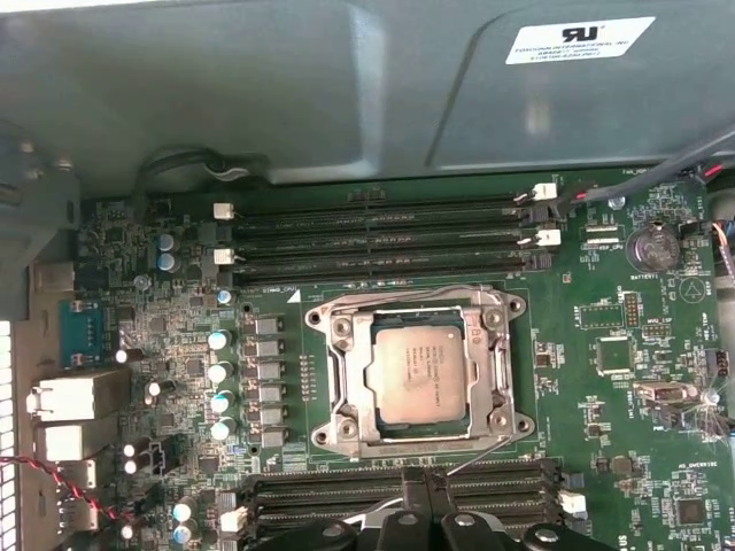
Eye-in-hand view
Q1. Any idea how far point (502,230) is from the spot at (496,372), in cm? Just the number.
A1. 6.6

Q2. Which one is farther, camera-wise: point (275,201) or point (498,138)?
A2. point (275,201)

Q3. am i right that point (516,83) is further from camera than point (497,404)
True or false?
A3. false

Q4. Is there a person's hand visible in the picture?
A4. No, there isn't one.

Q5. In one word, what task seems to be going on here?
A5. Assembly

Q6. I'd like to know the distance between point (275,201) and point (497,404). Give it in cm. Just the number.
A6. 14.0

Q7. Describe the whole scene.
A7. A green circuit board sits inside a grey metal computer case, with a processor in a metal socket near the middle. Long dark memory slots run above and below the processor, and small components, connectors and a few wires surround them. Dark gripper parts reach in from the bottom edge.

